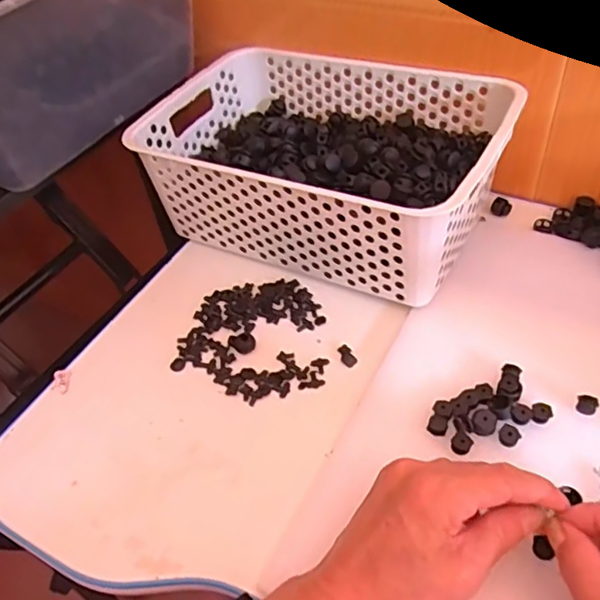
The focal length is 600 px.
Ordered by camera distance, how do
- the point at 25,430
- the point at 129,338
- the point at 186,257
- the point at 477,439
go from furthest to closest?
1. the point at 186,257
2. the point at 129,338
3. the point at 25,430
4. the point at 477,439

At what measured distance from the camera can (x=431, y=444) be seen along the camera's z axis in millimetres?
419

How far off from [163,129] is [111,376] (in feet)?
0.79

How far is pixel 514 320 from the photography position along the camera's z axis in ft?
1.58

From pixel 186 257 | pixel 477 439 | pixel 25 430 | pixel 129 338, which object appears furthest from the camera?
pixel 186 257

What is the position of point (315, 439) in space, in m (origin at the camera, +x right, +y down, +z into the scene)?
(0.011, 0.101, 0.436)

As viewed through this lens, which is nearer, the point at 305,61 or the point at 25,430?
the point at 25,430

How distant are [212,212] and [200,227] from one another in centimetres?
3.1

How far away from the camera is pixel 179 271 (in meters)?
0.57

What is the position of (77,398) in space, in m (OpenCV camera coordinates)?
(-0.181, 0.080, 0.491)

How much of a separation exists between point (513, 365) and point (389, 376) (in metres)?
0.09

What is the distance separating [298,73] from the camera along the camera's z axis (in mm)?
627

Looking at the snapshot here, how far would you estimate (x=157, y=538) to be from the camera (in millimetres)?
401

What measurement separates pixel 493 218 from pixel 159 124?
334 millimetres

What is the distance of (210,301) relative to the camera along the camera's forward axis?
54.2cm

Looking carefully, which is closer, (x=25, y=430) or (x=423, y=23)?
(x=25, y=430)

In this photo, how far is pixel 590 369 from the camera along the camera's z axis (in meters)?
0.45

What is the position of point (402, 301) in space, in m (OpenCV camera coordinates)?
(0.085, 0.002, 0.499)

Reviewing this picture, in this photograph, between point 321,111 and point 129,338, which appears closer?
point 129,338

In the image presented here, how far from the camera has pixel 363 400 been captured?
45.3 cm

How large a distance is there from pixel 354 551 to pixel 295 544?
0.07 metres

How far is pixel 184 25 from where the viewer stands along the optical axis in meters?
0.61

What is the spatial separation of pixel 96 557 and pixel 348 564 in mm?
179
